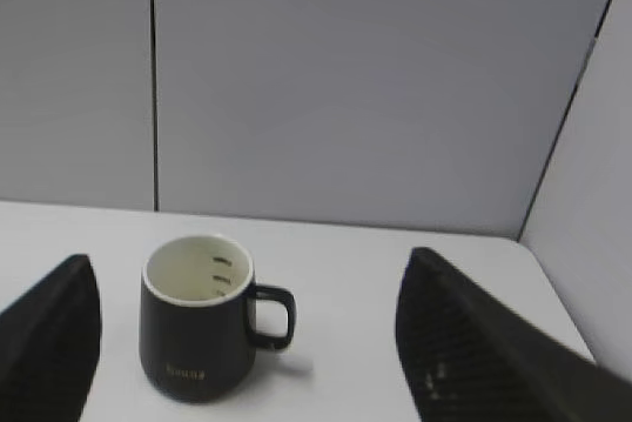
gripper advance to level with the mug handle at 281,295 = 0.237 m.
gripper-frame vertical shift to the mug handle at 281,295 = 0.170 m down.
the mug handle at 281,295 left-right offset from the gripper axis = 0.024 m right.
